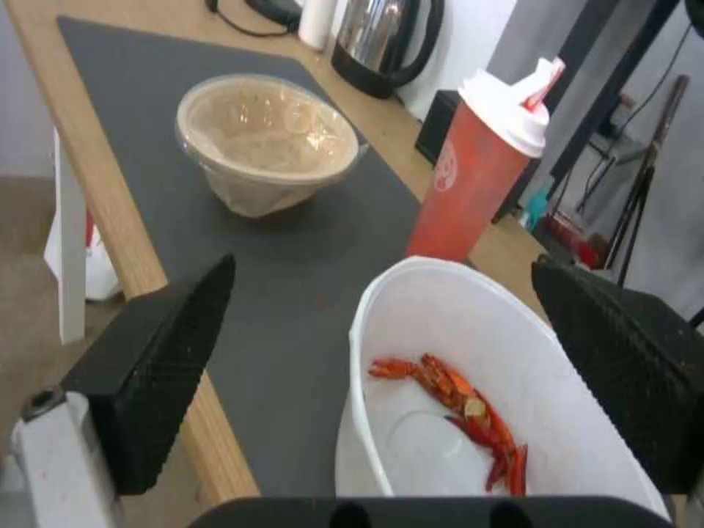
Please report the distance between the lens and point (365, 451).
[A] 3.3 inches
[B] 7.0 inches
B

Please report the distance between the lens and point (325, 457).
[A] 10.6 inches
[B] 5.9 inches
A

Please report the distance between the lens and point (13, 209).
[A] 10.9 inches
[B] 22.9 inches
[C] 48.3 inches
C

Please report the distance between the lens and point (569, 430).
[A] 11.4 inches
[B] 22.1 inches
[C] 5.9 inches
A

